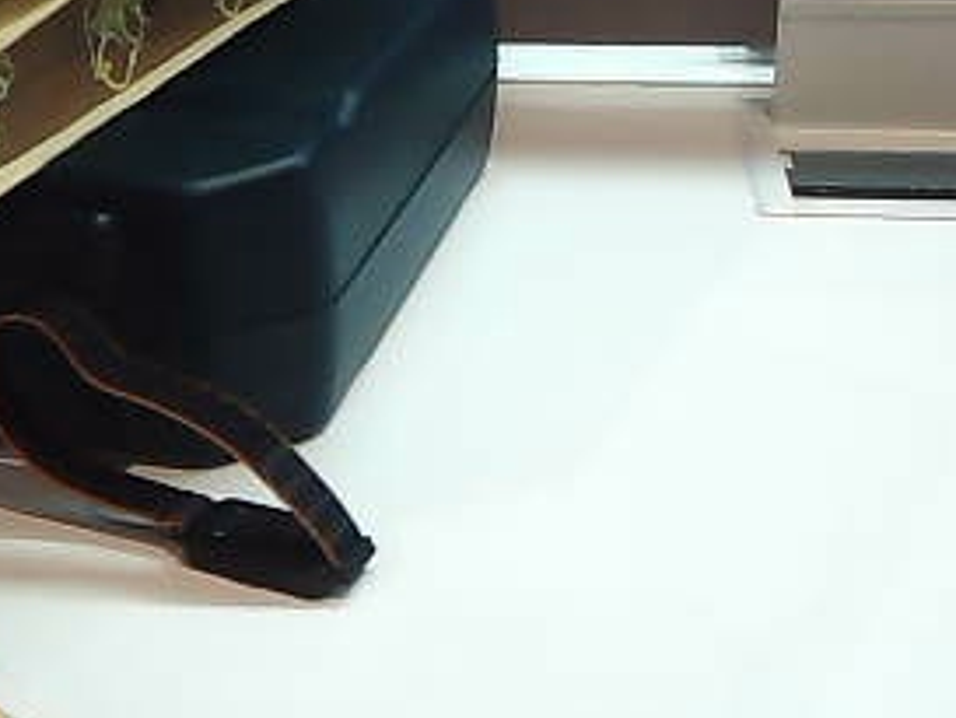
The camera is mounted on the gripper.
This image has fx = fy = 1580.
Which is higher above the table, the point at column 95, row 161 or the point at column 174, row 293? The point at column 95, row 161 is higher.
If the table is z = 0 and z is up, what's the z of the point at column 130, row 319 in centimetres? It's 4.9 cm up.
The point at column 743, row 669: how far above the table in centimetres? It's 0.0 cm up.
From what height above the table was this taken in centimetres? The camera is at 24.9 cm.
